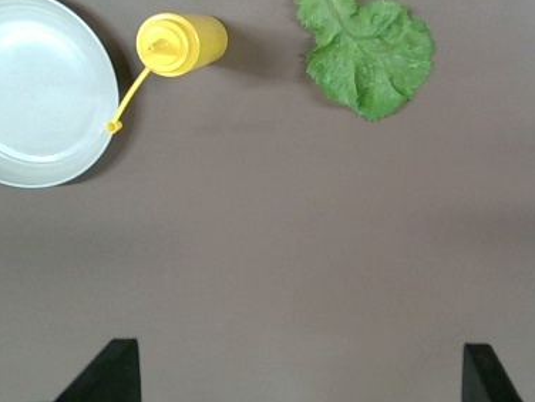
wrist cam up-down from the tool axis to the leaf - 10.9 centimetres up
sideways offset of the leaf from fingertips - 4.4 centimetres right
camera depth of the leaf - 54.2 centimetres
